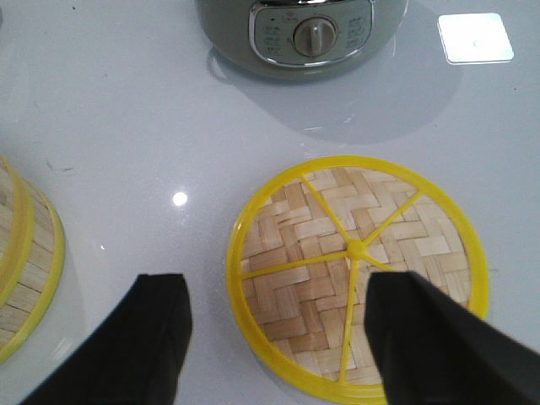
In camera coordinates, the point at (102, 299) has a depth of 377 millimetres.
As the crow flies, the point at (387, 336) to the point at (138, 235) is 350 millimetres.
In this image, the depth of the point at (214, 284) is roughly 379 millimetres.
The distance from the point at (12, 342) to the point at (102, 299) is 76 millimetres.
